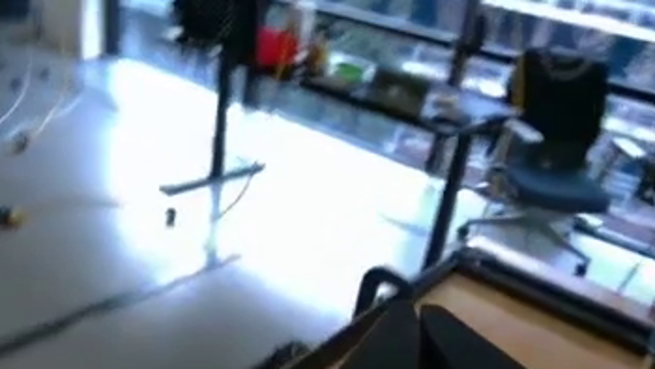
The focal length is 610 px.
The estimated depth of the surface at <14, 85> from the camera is 425 cm.
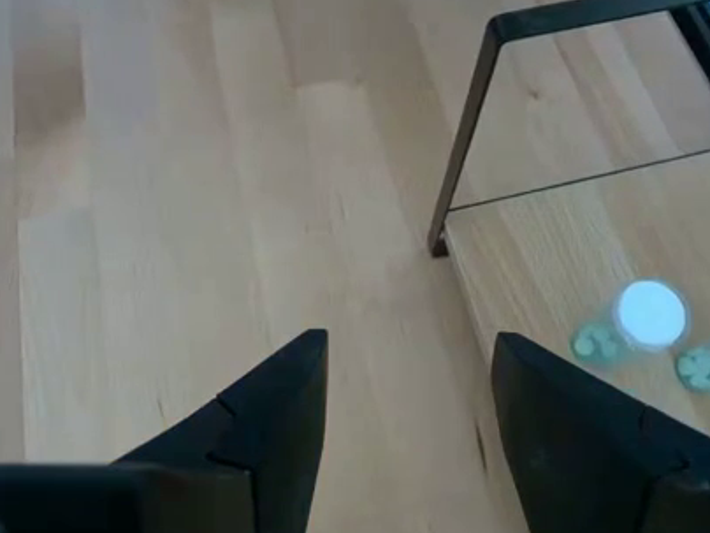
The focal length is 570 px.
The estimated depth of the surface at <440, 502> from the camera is 30 cm.
